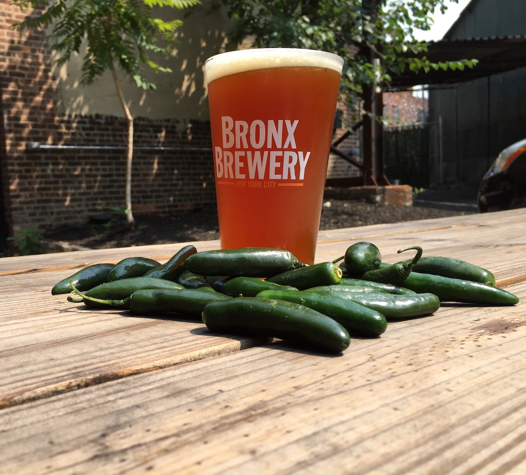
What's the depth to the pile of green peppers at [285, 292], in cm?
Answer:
46.4
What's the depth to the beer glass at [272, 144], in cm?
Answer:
55.3
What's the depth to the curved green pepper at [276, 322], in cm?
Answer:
41.8
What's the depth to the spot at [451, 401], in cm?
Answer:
34.5
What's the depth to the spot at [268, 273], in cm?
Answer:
51.1
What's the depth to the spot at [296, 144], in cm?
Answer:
56.0
